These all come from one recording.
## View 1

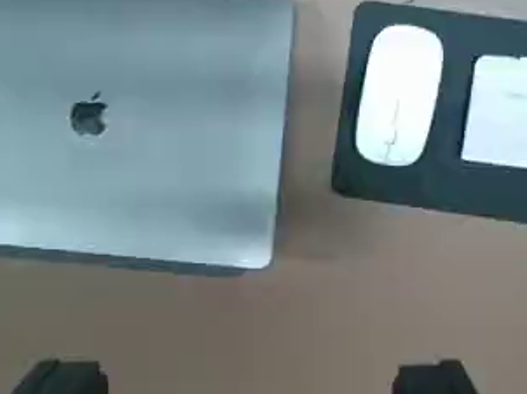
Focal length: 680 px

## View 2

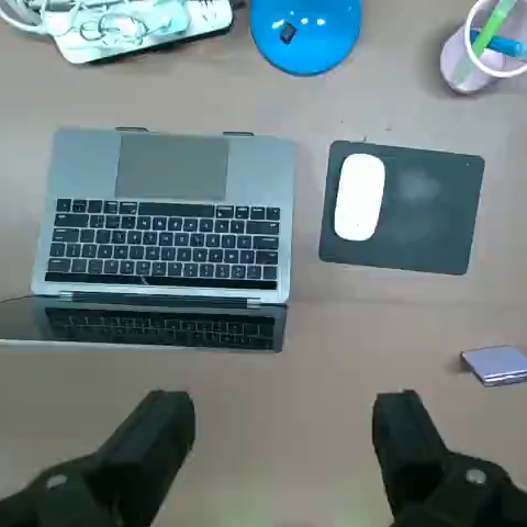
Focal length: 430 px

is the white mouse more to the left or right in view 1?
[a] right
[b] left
[a]
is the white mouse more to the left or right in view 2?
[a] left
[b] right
[b]
